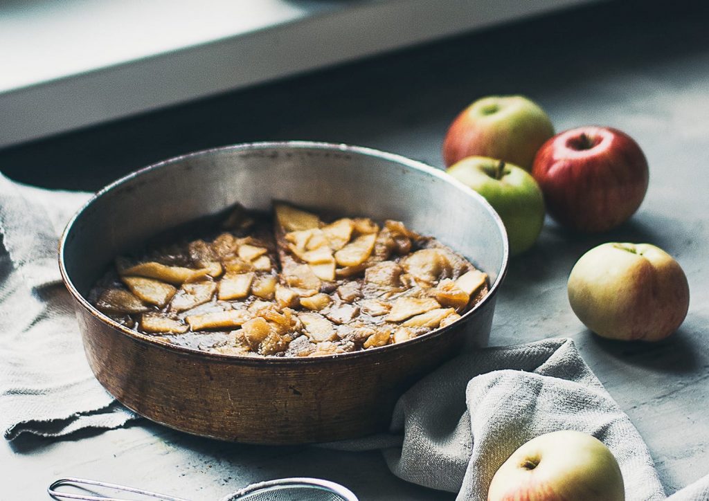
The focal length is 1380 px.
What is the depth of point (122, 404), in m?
0.767
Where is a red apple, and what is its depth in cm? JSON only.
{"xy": [591, 177], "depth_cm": 91.9}
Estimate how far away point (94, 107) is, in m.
1.046
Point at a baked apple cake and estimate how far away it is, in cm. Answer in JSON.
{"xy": [291, 285], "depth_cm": 82.6}
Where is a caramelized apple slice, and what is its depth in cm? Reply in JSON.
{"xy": [163, 272], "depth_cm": 83.1}
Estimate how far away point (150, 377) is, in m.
0.722
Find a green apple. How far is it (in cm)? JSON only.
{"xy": [628, 292], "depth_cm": 80.5}
